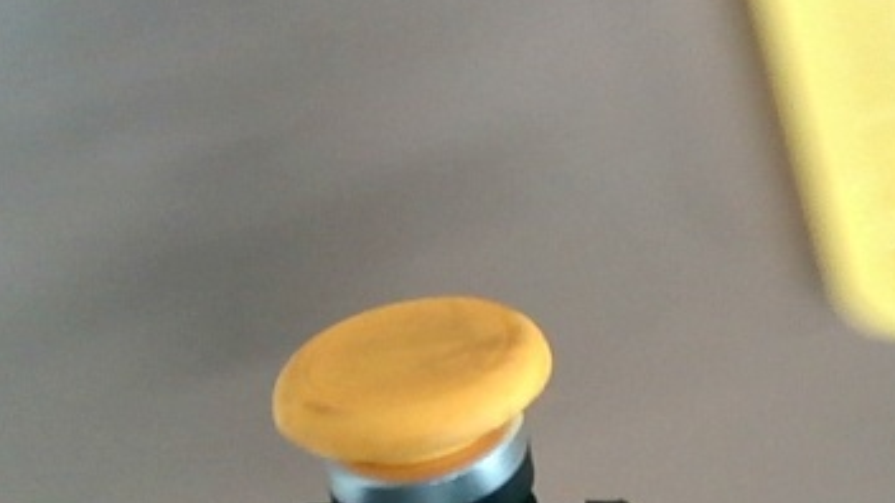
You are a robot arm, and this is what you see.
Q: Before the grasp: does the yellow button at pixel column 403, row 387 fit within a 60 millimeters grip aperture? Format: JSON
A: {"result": true}
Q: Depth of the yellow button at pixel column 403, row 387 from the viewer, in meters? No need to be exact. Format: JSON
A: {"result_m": 0.13}
